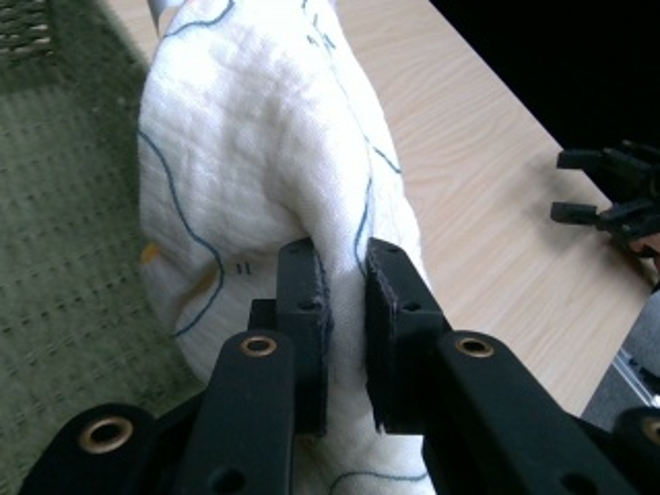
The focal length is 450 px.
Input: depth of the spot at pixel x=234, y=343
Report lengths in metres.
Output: Estimated at 0.071 metres.
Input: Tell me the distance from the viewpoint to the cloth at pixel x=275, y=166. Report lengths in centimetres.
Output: The cloth at pixel x=275, y=166 sits about 10.7 centimetres away.
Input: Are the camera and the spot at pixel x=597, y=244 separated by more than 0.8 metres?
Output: no
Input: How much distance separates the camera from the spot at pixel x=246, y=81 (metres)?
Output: Maybe 0.111 metres.
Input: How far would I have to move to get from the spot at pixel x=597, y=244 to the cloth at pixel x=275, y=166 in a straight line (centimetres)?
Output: It's about 52.8 centimetres.
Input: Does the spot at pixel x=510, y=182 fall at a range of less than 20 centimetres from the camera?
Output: no
